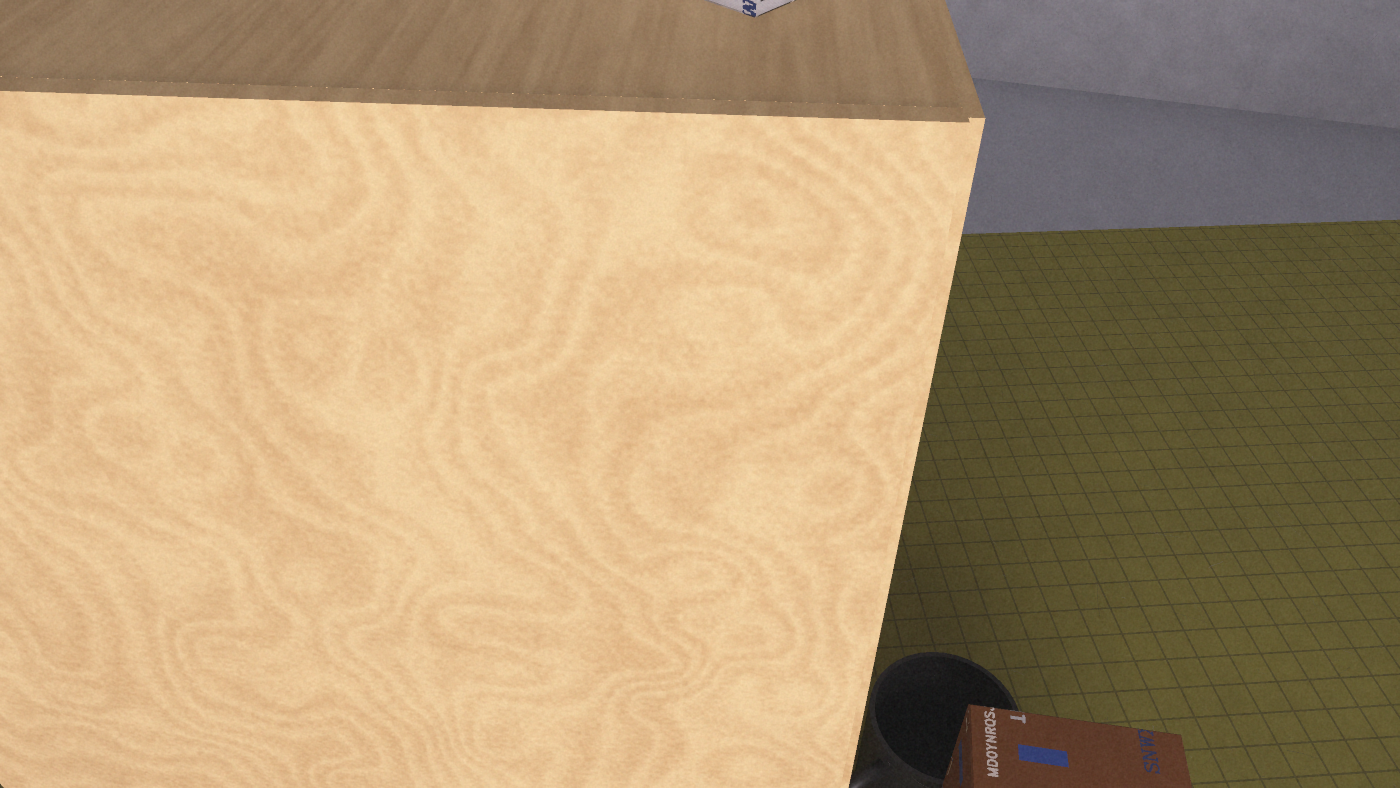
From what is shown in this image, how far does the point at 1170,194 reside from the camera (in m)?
2.425

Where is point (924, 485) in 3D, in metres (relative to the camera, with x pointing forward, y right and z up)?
(0.836, 0.182, -0.074)

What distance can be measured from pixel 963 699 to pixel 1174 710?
0.167 meters

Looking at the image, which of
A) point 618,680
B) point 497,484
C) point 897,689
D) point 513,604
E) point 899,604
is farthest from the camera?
point 899,604

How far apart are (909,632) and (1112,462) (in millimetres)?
261

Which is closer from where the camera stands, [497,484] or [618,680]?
[497,484]

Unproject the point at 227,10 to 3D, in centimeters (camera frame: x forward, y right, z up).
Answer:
(23.6, -10.9, 8.8)

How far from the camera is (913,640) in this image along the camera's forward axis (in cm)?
72.2

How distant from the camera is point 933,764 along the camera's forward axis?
64.7 centimetres

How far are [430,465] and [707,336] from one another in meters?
0.084

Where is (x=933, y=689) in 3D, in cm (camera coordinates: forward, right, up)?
(62.9, 14.3, -18.1)

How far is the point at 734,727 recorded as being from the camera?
0.338 metres

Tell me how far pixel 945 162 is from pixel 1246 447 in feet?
2.607

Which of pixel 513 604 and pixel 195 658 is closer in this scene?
pixel 513 604

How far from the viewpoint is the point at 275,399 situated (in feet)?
0.830

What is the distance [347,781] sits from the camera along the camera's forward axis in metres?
0.377

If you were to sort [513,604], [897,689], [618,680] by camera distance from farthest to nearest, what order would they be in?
[897,689]
[618,680]
[513,604]

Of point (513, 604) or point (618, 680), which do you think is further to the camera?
point (618, 680)

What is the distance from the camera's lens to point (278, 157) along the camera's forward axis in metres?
0.209

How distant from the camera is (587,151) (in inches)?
8.03

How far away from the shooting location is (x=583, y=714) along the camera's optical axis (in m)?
0.338

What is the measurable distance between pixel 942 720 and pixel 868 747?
3.28 inches

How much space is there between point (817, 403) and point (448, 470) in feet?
0.318
